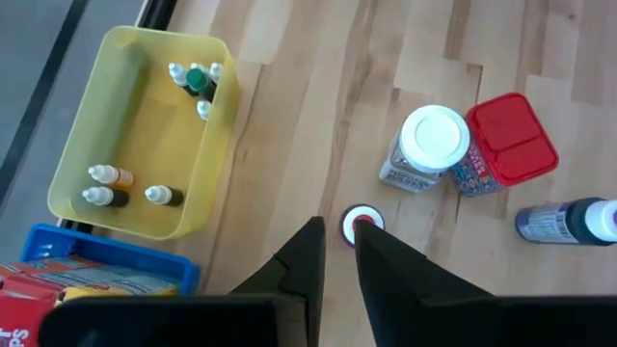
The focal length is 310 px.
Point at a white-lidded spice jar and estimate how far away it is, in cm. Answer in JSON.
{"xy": [429, 145], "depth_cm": 20.6}
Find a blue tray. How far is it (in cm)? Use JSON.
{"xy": [52, 242], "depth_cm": 28.3}
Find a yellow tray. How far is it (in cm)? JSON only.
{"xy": [140, 131], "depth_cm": 34.4}
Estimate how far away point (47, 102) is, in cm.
134.0
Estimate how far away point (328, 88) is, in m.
0.336
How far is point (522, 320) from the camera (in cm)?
3.5
